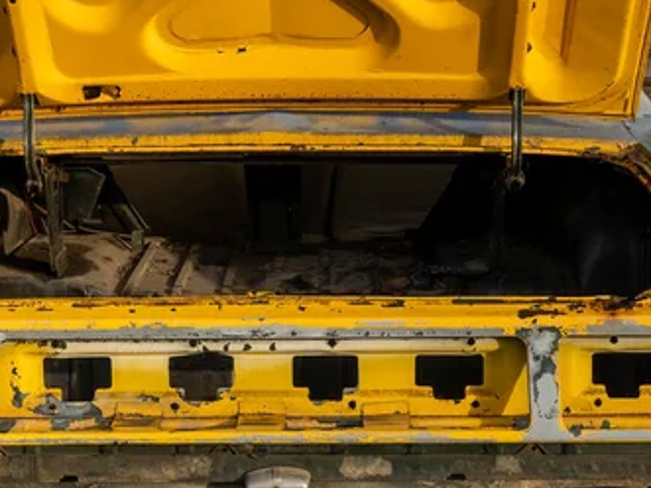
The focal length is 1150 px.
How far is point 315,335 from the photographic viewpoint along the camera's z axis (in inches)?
97.8

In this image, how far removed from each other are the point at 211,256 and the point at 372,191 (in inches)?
23.6

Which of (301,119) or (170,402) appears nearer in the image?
(170,402)

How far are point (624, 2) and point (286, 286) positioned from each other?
1.31 m

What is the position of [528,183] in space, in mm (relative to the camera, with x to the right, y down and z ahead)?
(657, -195, 3737)

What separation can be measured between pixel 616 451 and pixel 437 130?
0.96 metres

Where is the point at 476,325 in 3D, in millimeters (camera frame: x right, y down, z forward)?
(326, 175, 2487)

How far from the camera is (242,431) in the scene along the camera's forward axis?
8.05 feet

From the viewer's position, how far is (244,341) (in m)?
2.49

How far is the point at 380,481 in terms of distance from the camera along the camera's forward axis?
2494mm

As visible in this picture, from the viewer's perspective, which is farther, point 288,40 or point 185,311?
point 288,40

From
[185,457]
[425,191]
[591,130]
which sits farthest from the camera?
[425,191]

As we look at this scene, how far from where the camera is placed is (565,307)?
254 centimetres

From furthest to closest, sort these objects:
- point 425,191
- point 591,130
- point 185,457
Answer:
1. point 425,191
2. point 591,130
3. point 185,457

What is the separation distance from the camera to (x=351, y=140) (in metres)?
2.95

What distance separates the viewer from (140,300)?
263cm

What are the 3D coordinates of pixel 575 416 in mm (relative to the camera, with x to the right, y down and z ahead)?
(534, 367, 2484)

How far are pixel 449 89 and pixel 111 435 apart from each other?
1.37 metres

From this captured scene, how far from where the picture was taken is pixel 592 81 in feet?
10.4

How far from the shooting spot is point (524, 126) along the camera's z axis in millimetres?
3058

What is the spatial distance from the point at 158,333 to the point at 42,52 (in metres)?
1.02

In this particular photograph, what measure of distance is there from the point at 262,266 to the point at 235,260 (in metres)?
0.13

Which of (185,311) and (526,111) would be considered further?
(526,111)
